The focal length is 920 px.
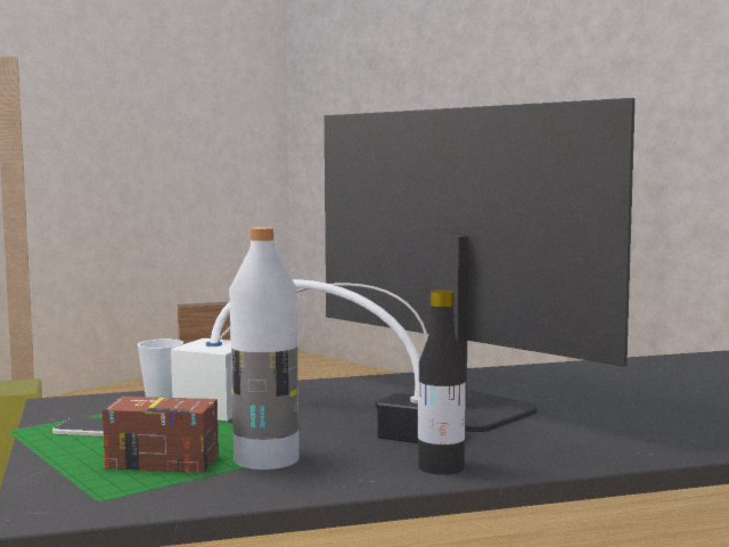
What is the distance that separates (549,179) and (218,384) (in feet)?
1.907

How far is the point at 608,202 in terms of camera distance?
4.121 feet

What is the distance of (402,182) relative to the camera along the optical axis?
150.5 centimetres

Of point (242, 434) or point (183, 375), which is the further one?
point (183, 375)

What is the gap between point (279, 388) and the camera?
1183 mm

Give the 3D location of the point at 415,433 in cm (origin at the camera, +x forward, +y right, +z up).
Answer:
(129.8, 7.1, -22.6)

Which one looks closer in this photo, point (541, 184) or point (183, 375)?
point (541, 184)

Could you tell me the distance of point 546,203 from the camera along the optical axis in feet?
4.341

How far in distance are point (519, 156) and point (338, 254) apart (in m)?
0.411

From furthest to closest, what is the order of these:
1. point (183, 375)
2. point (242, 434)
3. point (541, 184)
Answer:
point (183, 375) → point (541, 184) → point (242, 434)

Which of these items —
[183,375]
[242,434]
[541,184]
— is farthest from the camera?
[183,375]

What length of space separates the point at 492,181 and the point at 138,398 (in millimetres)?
604

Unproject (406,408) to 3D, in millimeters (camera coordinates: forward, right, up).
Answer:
(1299, 59, -191)

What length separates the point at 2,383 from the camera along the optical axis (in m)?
2.300

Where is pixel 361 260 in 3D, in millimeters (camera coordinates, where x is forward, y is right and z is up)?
(1585, -5, 23)

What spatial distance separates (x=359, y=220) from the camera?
158.0cm

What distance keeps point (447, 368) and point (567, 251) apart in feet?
0.923

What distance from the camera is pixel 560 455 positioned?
1.251 m

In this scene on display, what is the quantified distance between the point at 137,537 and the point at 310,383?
0.662m

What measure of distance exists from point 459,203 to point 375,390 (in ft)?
1.239

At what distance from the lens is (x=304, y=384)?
1640 millimetres

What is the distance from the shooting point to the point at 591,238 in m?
1.279

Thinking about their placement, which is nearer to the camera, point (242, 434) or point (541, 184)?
point (242, 434)
